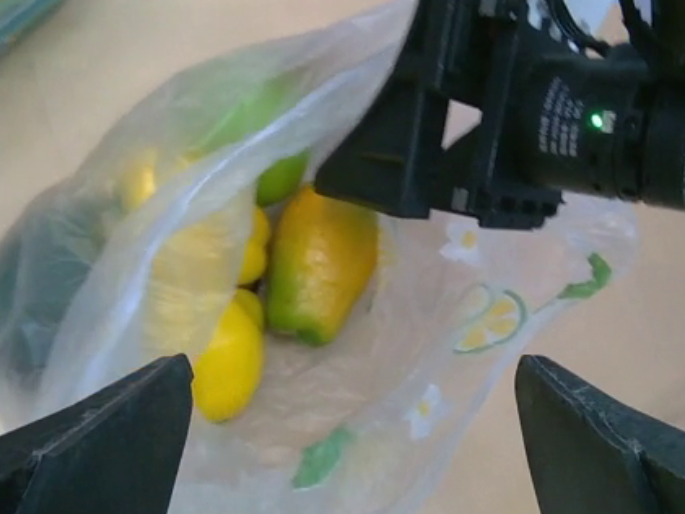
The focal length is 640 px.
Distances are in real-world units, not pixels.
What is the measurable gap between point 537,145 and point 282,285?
174 mm

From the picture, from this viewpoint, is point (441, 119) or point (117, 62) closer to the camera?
point (441, 119)

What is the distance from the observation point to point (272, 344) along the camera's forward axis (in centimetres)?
40.4

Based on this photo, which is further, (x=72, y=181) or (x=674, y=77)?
(x=72, y=181)

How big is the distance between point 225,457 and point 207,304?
0.384 feet

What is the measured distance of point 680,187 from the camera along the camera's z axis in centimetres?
22.8

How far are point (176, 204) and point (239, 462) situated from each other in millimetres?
177

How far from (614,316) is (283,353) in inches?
12.13

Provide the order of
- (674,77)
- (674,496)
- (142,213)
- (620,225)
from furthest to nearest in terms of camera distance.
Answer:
1. (620,225)
2. (142,213)
3. (674,77)
4. (674,496)

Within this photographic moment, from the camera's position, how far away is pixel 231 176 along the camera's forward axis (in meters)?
0.278

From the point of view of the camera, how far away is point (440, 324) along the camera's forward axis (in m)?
0.462

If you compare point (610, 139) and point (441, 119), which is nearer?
point (610, 139)

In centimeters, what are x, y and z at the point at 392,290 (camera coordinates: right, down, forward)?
(3.6, 2.4, 45.4)

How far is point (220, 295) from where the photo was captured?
0.971 ft

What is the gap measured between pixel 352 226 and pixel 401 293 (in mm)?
90

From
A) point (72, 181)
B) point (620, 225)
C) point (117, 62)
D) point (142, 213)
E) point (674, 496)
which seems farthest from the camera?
point (620, 225)

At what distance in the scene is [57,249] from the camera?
30.3cm

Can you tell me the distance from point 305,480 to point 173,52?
299mm

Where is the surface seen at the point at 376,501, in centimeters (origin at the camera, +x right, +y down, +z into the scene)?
(2.2, 15.7, 39.8)

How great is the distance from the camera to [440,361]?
0.452 metres

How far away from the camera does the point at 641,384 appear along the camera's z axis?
1.740 ft

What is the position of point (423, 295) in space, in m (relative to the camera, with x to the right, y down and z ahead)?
(0.060, 0.028, 0.463)

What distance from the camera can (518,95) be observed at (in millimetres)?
264
